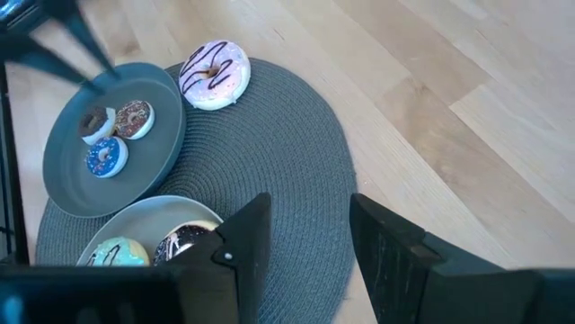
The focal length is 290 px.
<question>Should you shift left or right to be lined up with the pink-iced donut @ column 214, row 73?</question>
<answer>Left</answer>
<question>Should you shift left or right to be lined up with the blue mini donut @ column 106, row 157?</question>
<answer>Left</answer>
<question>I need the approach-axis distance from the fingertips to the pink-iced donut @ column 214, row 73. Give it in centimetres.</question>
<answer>23.0 cm</answer>
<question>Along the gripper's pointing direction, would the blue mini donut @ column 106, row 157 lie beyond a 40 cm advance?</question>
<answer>No</answer>
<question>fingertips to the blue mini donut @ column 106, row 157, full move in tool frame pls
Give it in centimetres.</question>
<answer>21.9 cm to the left, then 5.6 cm down, then 21.6 cm forward</answer>
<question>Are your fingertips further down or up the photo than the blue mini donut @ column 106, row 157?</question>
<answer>Down</answer>
